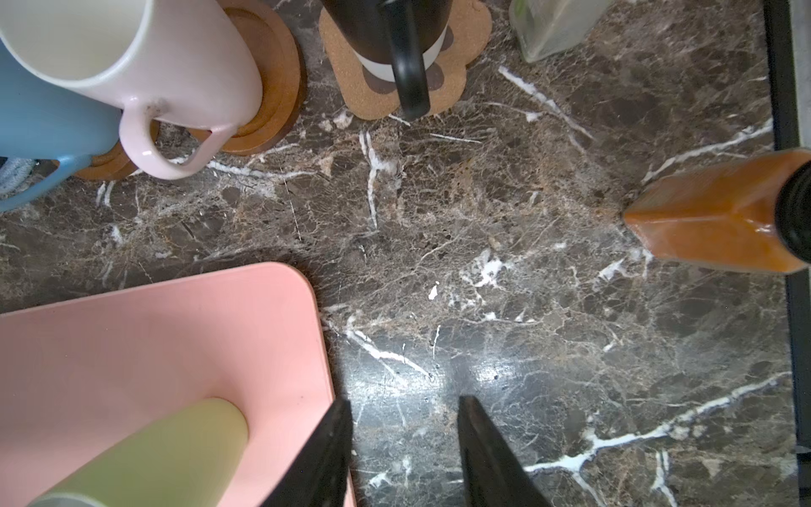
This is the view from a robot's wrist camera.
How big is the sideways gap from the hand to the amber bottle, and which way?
Right 16.0 centimeters.
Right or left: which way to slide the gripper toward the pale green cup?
Left.
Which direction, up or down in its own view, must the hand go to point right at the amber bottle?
Up.
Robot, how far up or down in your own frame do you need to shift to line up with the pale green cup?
Down 9.3 centimeters.
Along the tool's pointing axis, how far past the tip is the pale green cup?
4.3 centimeters.
